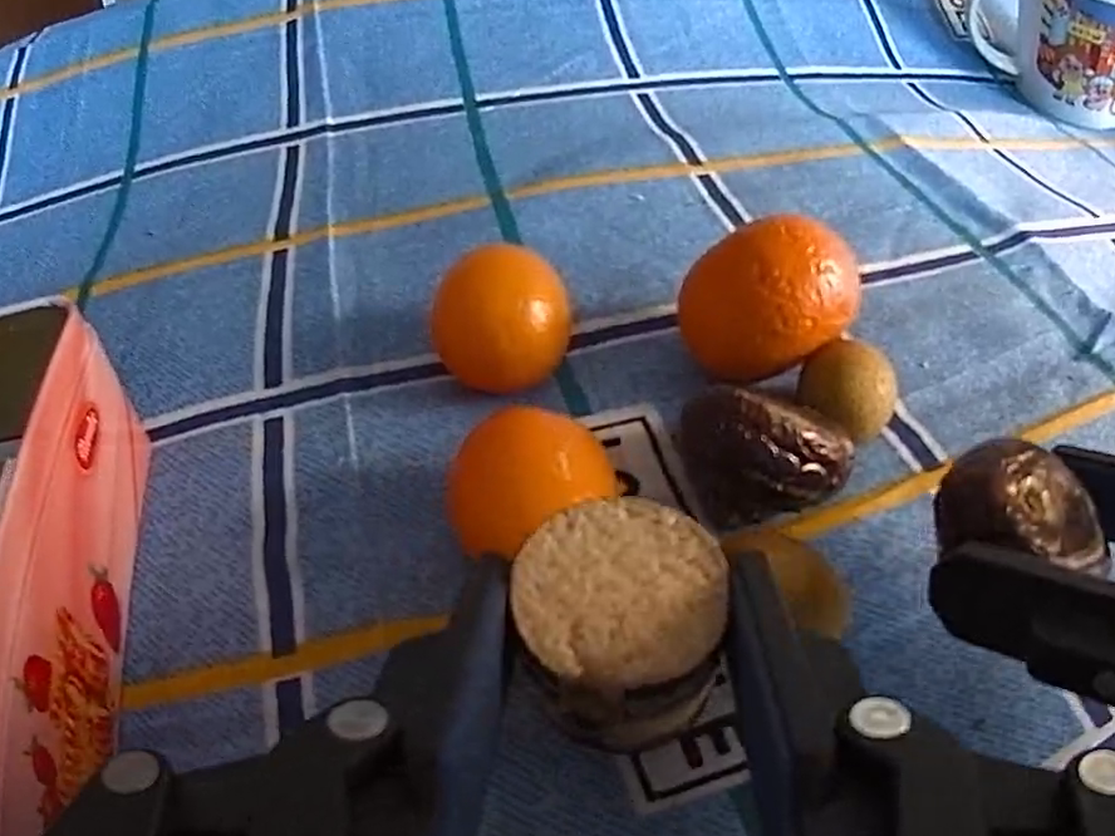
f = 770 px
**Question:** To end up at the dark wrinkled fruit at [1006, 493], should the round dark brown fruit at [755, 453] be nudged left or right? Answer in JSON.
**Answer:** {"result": "right"}

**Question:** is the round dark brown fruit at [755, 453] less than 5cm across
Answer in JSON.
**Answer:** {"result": true}

